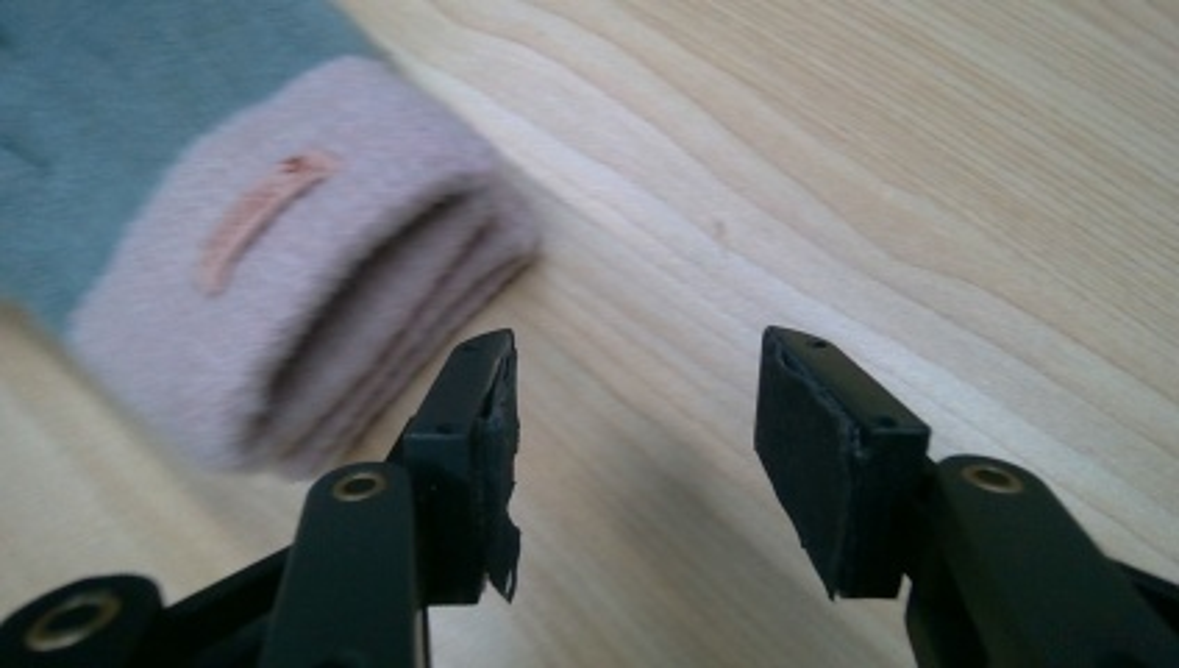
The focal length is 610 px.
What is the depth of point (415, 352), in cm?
12.8
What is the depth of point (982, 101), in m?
0.15
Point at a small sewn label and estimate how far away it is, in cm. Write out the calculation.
Location: (304, 168)
Opposite edges: (198, 278), (317, 153)
Apparent size = sqrt((317 - 198)^2 + (278 - 153)^2) = 173 px
Real size: about 3.1 cm
Distance = focal length * real size / apparent size = 610 * 3.1 / 173 = 10.9 cm
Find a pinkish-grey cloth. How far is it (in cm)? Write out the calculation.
Location: (257, 352)
Opposite edges: (148, 424), (446, 112)
Apparent size = sqrt((446 - 148)^2 + (424 - 112)^2) = 431 px
Real size: about 8.0 cm
Distance = focal length * real size / apparent size = 610 * 8.0 / 431 = 11.3 cm
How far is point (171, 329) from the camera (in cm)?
10.8
